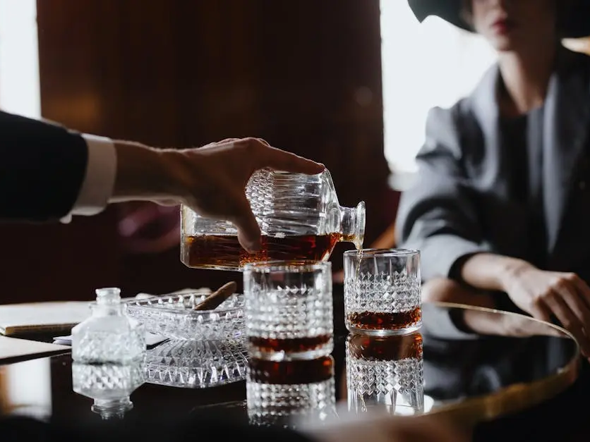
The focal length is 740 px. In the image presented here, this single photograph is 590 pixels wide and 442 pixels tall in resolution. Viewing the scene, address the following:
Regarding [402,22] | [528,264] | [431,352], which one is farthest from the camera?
[402,22]

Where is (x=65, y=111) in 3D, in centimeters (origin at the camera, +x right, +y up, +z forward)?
(-87, 42, 280)

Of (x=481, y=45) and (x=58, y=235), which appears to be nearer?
(x=481, y=45)

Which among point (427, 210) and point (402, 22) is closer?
point (427, 210)

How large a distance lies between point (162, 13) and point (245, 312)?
7.14 ft

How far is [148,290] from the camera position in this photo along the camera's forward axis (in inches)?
113

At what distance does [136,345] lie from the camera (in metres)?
0.75

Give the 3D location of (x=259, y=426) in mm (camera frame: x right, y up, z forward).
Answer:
(-31, -180, 647)

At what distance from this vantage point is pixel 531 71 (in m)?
2.04

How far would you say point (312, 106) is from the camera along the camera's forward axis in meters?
2.78

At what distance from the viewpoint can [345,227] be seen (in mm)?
1070

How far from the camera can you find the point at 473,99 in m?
2.16

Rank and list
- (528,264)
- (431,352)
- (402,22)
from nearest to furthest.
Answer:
(431,352) < (528,264) < (402,22)

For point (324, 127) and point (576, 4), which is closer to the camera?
point (576, 4)

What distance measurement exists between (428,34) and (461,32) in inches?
5.3

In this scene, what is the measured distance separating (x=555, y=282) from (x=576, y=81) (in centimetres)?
57

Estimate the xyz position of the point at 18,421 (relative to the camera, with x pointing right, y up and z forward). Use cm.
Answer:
(-25, -19, 68)

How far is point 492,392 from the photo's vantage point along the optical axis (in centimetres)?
74

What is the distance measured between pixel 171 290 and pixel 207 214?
2049 millimetres

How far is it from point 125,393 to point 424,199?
4.86 feet

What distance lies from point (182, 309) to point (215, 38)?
6.85ft

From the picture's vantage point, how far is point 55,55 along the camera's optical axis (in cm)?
278

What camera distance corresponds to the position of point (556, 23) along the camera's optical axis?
6.63 feet
